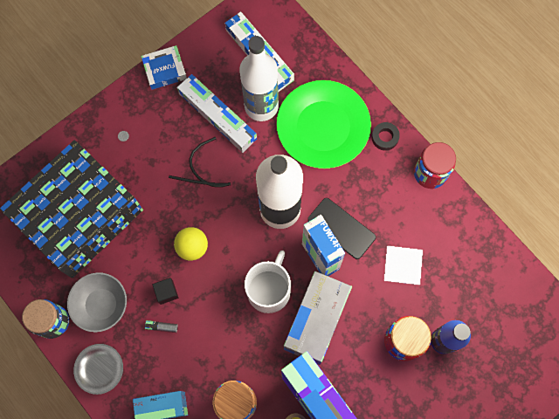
Query: Where along the depth axis is the jar at (234, 401), counting from the camera?
Options: 5.36 m | 2.79 m | 10.29 m | 1.45 m
Result: 1.45 m
Query: How far do you reckon the jar at (234, 401) is from the plate at (323, 124)?
Options: 1.02 m | 0.64 m
Result: 0.64 m
Query: What's the distance to the point at (165, 291) from the camera position?
Options: 0.82 m | 1.60 m | 0.21 m | 0.42 m
Result: 1.60 m
Query: Depth order question: does the point at (73, 16) come after the plate at (323, 124) going away from the camera?
Options: Yes | No
Result: Yes
Query: What's the straight distance from the box at (72, 209) over to the ball at (190, 243)?
Options: 0.25 m | 0.15 m
Result: 0.25 m
Query: i need the depth for the box at (72, 209)
Options: 2.43 m | 0.67 m | 1.03 m | 1.58 m
Result: 1.58 m
Query: What's the camera depth reading for the ball at (190, 243)?
Options: 0.74 m | 7.33 m | 3.42 m | 1.59 m
Result: 1.59 m
